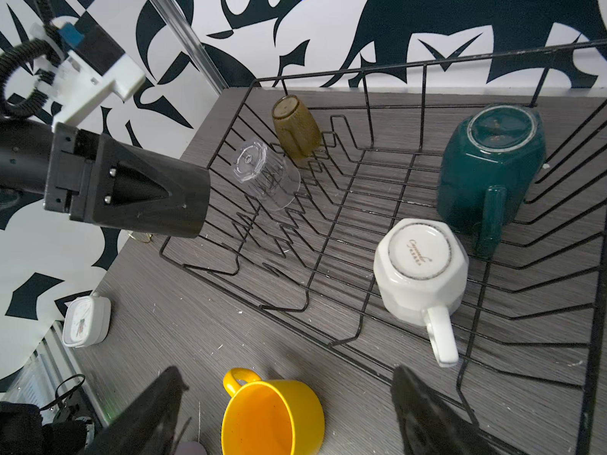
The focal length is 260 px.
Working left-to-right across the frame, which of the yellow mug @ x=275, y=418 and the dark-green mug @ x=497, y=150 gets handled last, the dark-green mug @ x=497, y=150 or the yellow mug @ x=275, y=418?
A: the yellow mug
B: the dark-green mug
B
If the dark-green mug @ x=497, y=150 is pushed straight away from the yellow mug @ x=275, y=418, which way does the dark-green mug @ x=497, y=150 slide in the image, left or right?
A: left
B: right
B
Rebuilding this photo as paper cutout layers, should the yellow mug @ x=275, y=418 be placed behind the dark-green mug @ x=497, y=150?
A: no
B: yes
B
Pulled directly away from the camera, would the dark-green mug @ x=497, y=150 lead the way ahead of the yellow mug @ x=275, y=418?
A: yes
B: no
B
